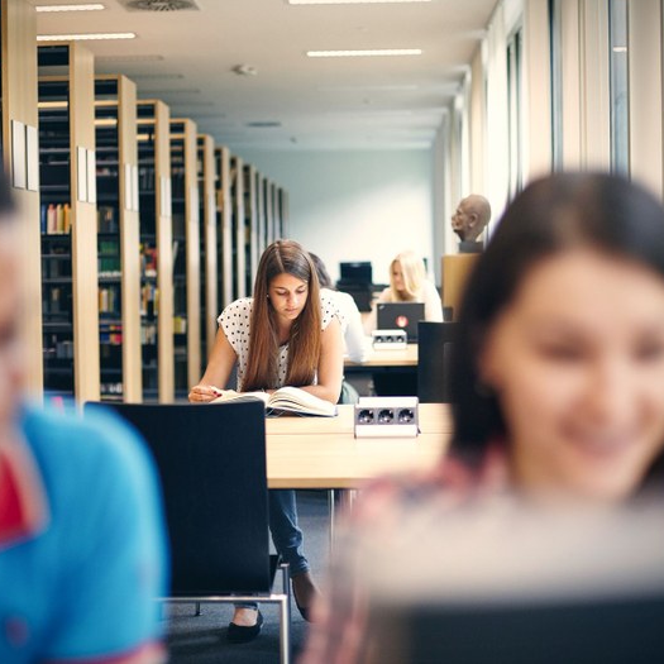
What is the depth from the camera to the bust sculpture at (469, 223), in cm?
587.1
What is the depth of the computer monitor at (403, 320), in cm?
630.1
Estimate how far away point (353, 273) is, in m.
11.891
